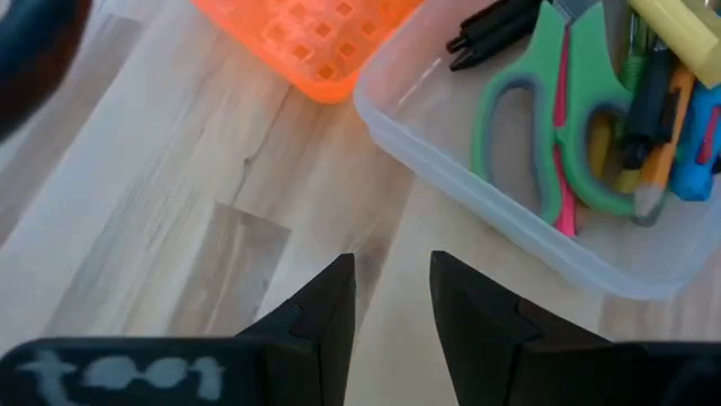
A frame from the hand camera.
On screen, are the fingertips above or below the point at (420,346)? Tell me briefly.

In the image, the fingertips are above the point at (420,346).

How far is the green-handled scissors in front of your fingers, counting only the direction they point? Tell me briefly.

Roughly 0.049 m.

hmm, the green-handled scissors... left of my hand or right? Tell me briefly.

My answer: right.

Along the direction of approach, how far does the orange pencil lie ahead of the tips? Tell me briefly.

0.024 m more.

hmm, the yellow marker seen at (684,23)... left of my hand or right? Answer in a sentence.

That's right.

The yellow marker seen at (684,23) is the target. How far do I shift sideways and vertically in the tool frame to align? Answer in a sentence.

It's 0.105 m right and 0.073 m up in the gripper's frame.

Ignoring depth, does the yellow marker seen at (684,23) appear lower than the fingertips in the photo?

No.

